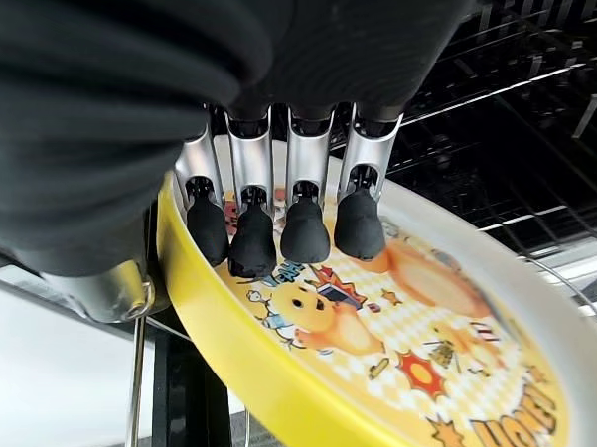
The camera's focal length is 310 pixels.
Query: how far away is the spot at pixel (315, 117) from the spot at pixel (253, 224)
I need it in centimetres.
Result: 5 centimeters
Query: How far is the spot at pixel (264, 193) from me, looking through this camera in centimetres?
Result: 14 centimeters
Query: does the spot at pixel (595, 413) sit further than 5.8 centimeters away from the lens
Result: Yes
